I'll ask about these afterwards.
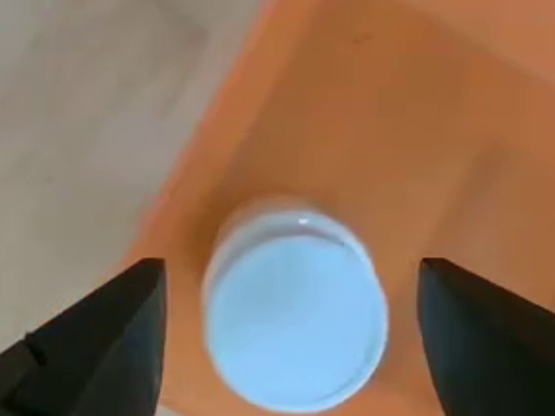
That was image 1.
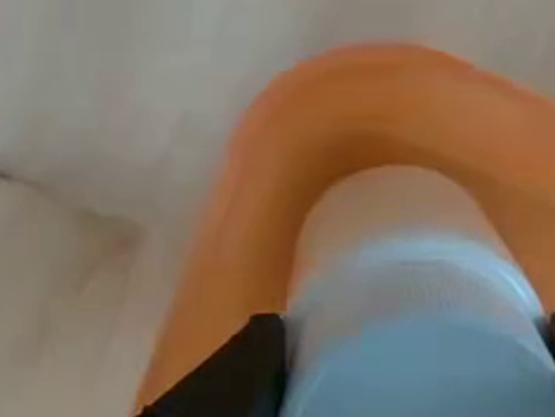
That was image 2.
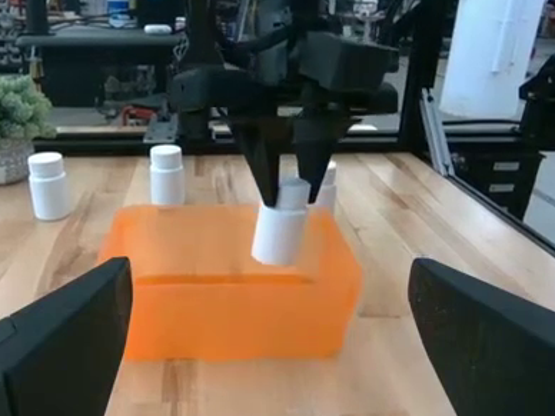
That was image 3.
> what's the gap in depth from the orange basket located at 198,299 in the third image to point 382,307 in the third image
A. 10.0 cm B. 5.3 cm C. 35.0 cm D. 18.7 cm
A.
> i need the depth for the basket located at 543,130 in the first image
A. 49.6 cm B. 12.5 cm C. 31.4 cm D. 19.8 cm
D.
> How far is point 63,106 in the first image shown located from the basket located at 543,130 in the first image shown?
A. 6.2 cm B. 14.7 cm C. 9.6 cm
B.
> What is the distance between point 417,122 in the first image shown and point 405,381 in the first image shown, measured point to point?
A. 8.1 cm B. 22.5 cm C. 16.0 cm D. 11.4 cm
A.
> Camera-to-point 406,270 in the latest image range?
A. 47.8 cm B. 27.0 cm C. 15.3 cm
A.
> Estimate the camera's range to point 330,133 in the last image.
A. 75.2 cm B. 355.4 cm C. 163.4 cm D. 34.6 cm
D.
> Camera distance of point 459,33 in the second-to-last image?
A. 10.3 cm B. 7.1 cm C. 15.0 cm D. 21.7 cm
C.
